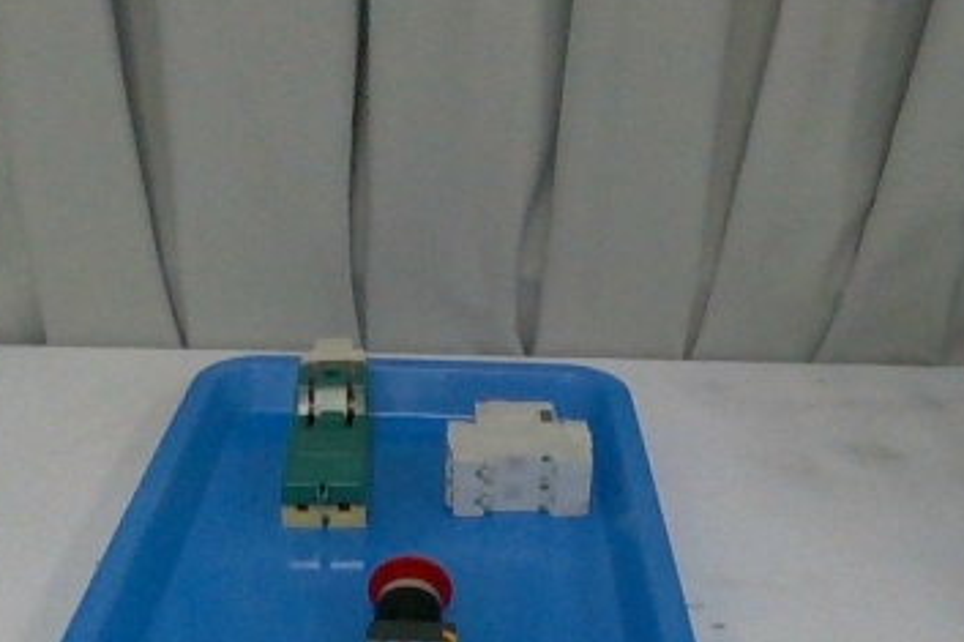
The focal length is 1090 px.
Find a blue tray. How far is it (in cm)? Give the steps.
Location: (217, 624)
Edges: (106, 550), (671, 569)
Span in pixels = sqrt((671 - 106)^2 + (569 - 550)^2) = 565 px
Real span ≈ 26.3 cm
Depth = focal length * real span / span in pixels = 1090 * 26.3 / 565 = 50.7 cm
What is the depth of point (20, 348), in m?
0.755
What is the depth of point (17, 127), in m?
0.643
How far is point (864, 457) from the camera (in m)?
0.653
